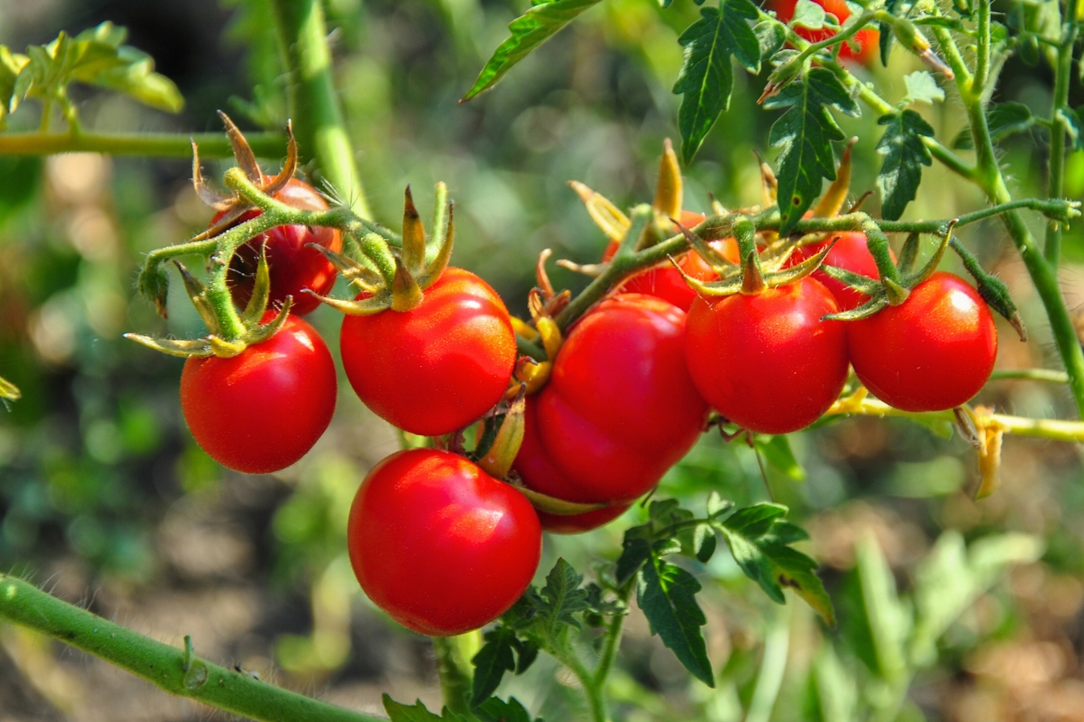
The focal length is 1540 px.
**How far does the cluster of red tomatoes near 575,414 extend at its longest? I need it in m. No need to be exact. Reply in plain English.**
Around 0.16 metres long.

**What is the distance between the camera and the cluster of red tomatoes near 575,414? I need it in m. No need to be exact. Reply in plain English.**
Somewhere near 0.31 metres.

